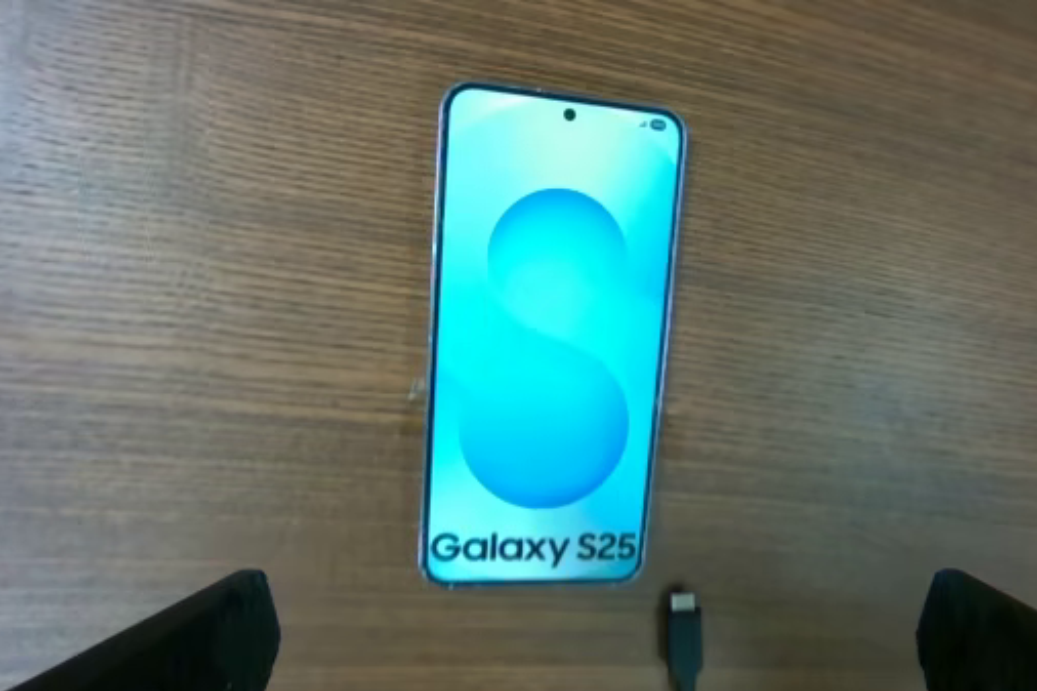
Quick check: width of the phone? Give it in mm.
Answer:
69 mm
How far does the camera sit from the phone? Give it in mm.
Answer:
189 mm
